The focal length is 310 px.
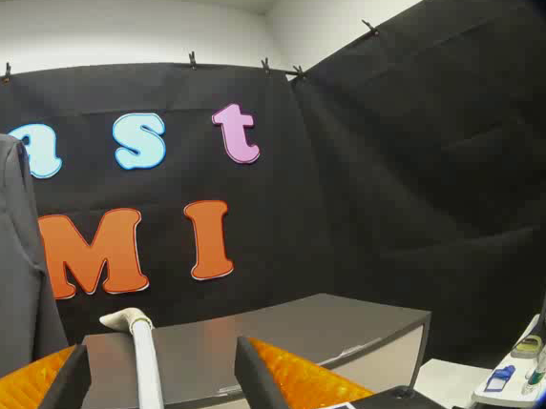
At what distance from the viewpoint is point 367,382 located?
351mm

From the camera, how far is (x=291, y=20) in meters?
2.327

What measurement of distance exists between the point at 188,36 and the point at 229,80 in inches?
33.79

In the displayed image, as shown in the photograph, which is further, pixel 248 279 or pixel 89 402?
pixel 248 279

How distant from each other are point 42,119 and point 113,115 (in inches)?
11.63

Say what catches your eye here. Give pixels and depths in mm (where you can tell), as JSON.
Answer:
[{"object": "cluttered shelf", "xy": [533, 370]}, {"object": "grey cabinet", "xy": [304, 341], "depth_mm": 439}]

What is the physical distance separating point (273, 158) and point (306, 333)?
3.562 ft

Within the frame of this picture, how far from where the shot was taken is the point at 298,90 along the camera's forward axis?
168.2 centimetres

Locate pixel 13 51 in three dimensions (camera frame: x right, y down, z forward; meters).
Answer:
(-1.351, -1.086, 1.130)

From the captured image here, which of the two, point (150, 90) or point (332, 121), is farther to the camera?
point (332, 121)

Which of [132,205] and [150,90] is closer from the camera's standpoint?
[132,205]

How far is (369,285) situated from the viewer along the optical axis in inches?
53.33

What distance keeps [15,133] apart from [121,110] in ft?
1.495

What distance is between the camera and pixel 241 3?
235.3cm

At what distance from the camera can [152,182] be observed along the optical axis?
112.9 cm

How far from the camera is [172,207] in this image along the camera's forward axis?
1152 millimetres

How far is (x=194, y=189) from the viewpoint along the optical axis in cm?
121.6

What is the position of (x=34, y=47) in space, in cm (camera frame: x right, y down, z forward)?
(-126.0, -113.1, 121.8)
